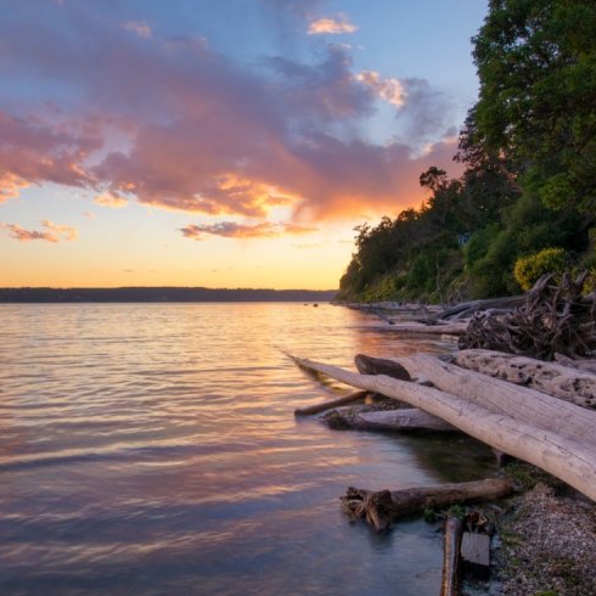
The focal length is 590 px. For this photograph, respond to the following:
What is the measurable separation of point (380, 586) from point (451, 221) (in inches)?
2900

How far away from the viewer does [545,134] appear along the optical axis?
1797cm

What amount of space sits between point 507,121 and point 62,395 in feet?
44.4

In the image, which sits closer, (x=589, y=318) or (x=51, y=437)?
(x=51, y=437)

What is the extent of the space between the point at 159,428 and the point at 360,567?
592 cm

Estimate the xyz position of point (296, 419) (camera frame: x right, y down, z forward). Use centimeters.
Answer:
(-4, 220, 1101)

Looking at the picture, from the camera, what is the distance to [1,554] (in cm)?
507

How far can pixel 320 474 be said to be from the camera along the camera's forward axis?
7.46 metres

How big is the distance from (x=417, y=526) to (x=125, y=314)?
74.4 meters

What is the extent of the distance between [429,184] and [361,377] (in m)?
69.9

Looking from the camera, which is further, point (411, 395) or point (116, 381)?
point (116, 381)

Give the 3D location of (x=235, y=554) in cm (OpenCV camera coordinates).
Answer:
(-53, 214, 510)

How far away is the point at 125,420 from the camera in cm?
1072

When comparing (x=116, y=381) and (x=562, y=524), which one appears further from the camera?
(x=116, y=381)

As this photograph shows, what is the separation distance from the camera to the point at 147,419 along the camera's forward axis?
1083cm

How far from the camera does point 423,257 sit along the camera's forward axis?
67.7 metres

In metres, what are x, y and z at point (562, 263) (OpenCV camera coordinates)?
(13.85, -1.87, 31.29)

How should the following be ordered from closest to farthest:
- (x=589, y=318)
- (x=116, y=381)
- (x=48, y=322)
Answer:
(x=589, y=318), (x=116, y=381), (x=48, y=322)

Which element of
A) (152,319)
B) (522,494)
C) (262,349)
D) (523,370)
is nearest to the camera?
(522,494)

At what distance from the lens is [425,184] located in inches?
3125

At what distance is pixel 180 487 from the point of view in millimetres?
6960

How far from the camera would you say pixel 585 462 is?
547 cm

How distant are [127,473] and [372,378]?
5874 mm
